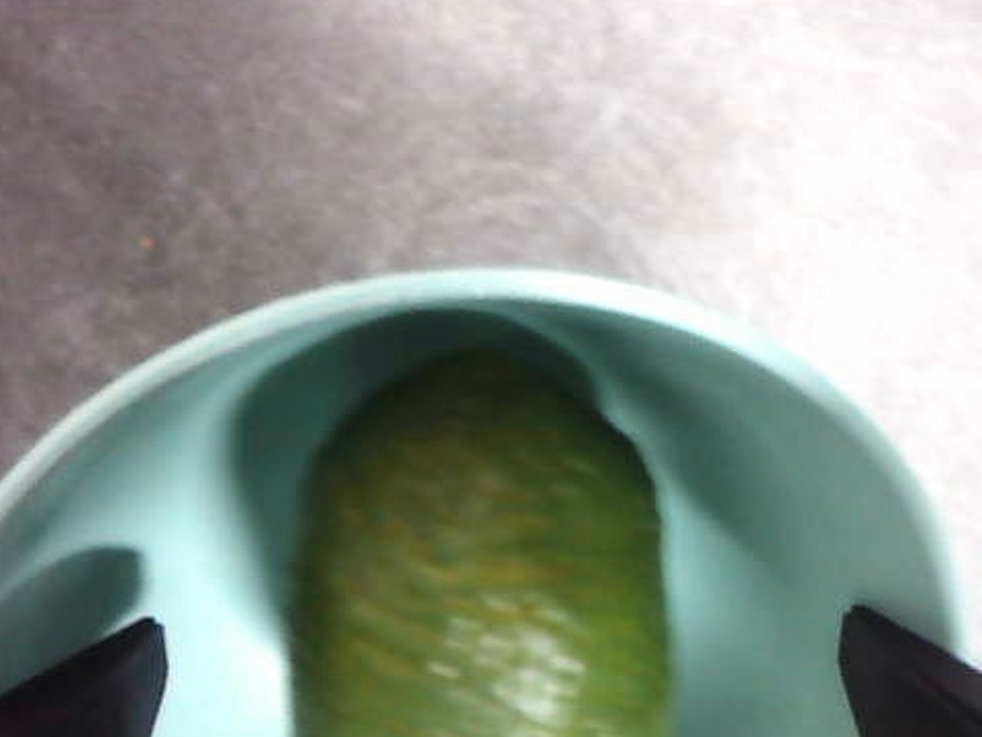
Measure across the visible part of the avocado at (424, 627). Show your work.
Real size ≈ 4.9 cm
Edges: (292, 627), (666, 627)
Size in the image = 666 - 292 = 374 px
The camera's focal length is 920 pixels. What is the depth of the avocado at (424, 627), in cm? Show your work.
Depth = focal length * real size / size in the image = 920 * 4.9 / 374 = 12.1 cm
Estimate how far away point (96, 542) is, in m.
0.122
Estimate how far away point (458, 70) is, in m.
0.143
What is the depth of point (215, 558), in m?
0.142
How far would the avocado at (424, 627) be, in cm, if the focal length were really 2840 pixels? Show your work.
Depth = focal length * real size / size in the image = 2840 * 4.9 / 374 = 37.2 cm
